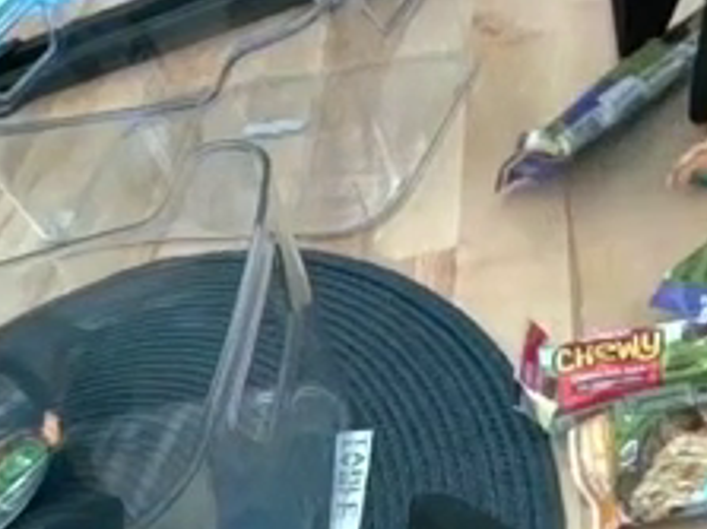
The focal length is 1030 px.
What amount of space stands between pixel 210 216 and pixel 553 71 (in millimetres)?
179

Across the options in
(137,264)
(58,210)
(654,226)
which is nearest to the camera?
(654,226)

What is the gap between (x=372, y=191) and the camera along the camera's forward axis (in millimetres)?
497

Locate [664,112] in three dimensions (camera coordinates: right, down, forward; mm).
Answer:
(126, -62, 464)

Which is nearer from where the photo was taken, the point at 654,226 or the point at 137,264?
the point at 654,226

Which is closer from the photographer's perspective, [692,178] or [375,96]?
[692,178]

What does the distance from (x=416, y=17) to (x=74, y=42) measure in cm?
30.7

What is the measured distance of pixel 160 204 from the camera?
56.6cm

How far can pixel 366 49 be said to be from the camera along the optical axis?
0.613 metres

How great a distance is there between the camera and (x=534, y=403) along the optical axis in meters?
0.340

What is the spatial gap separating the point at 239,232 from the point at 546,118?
0.489ft

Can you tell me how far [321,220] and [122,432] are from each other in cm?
14.3

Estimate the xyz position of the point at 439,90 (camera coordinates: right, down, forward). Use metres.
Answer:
(0.040, -0.087, 0.548)

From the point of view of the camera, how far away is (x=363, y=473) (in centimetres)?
35.6

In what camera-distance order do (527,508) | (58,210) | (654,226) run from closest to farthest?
(527,508), (654,226), (58,210)

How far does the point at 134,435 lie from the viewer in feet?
1.350

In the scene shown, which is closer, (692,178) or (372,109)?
(692,178)

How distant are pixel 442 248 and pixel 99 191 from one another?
0.248m

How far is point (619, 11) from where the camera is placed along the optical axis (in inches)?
18.20

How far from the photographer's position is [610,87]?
0.457m

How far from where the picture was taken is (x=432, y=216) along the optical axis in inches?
18.35

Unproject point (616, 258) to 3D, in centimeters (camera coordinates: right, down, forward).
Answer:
(9.5, -0.1, 40.4)

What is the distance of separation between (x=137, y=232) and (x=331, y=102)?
0.131 m
